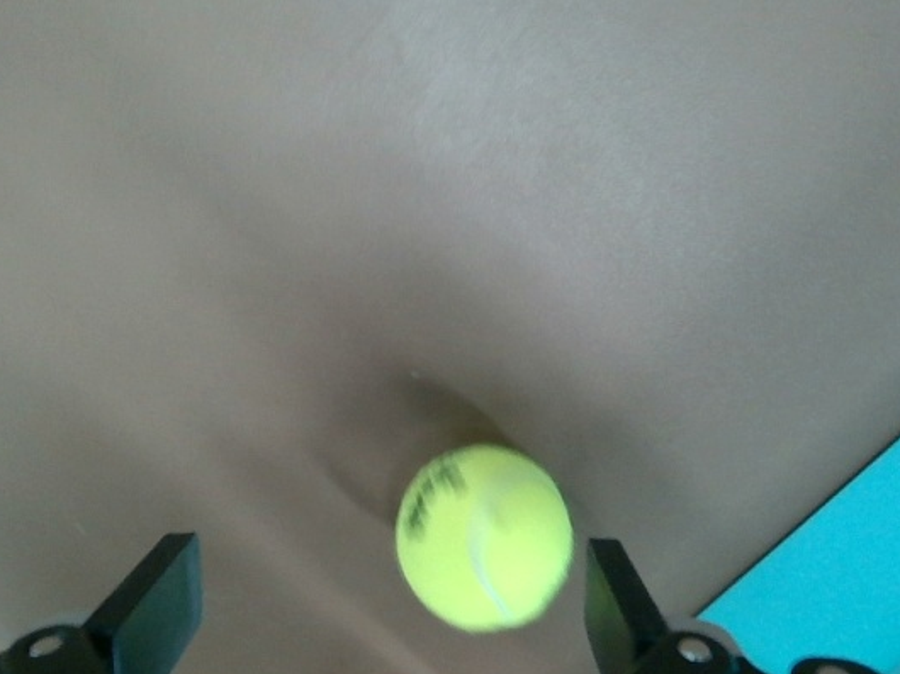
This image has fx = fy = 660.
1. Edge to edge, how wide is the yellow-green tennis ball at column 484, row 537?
6.4 centimetres
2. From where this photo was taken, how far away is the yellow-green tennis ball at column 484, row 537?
22.6 centimetres
